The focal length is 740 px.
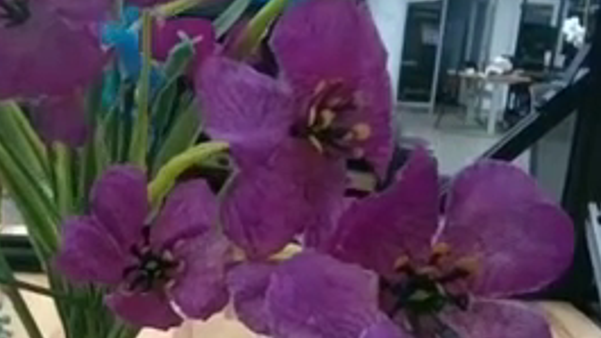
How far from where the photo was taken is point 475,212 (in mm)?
100

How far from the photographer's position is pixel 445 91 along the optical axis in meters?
4.13

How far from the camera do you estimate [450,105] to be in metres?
4.13

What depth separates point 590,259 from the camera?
76.5 cm

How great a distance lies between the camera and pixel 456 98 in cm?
412.0

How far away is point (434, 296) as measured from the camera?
0.316ft

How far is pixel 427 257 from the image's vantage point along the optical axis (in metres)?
0.10
